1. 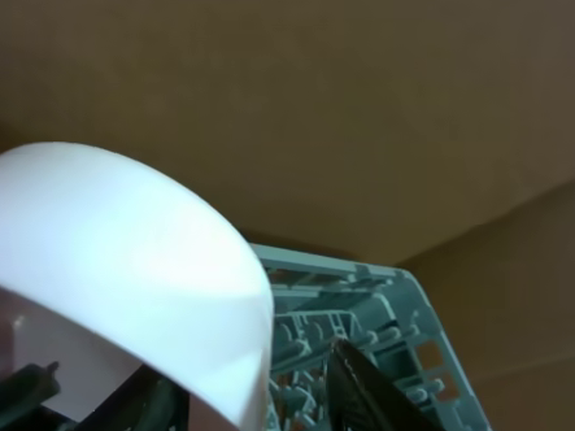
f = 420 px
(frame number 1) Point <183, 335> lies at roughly 7.6 centimeters from the camera.
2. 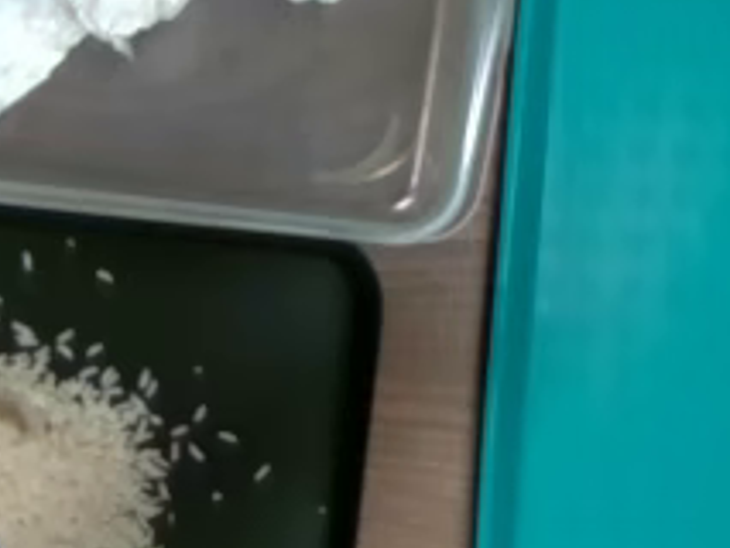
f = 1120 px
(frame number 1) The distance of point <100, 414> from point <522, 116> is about 39.2 centimeters.
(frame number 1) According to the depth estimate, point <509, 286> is 56.8 centimeters from the camera.
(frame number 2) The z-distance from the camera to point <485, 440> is 41.5 centimeters.
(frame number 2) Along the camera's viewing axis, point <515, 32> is 41.4 centimeters out.
